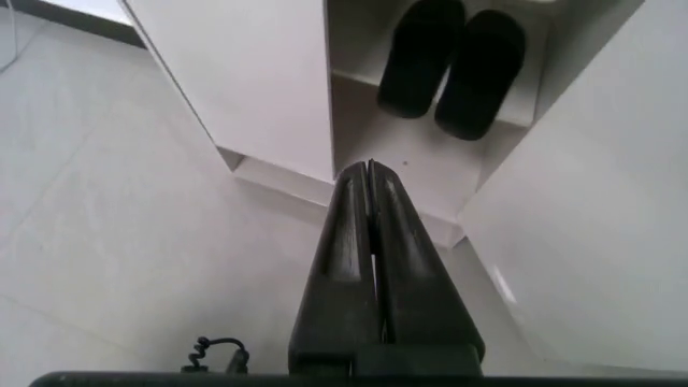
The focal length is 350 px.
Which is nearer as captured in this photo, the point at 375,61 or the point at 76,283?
the point at 375,61

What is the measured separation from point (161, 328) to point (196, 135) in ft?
1.554

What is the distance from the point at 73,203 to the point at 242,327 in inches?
21.04

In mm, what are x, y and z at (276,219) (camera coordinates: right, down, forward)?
(-150, 63, 808)

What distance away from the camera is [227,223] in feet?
2.687

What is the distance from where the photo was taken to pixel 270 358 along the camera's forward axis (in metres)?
0.717

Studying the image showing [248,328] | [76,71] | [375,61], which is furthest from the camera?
[76,71]

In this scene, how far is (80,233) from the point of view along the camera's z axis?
32.87 inches

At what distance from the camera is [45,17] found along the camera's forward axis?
1.062 m

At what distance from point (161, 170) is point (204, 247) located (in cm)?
25.1

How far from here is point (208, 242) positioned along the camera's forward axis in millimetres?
803

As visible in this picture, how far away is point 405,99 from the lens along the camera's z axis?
0.496 m

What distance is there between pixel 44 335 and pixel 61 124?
0.560 m

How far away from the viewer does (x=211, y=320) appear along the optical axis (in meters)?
0.751

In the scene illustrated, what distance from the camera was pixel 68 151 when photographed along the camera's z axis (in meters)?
0.931

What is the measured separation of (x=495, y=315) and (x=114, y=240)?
865 mm

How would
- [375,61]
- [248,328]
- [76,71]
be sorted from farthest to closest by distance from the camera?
[76,71] > [248,328] > [375,61]

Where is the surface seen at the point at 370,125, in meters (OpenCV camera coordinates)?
(0.060, -0.143, 0.753)

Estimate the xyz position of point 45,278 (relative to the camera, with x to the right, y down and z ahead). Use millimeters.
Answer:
(-682, 200, 804)

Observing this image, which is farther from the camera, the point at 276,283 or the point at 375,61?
the point at 276,283

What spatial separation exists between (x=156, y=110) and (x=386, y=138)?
65.6 cm

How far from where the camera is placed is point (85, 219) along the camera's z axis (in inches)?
33.28
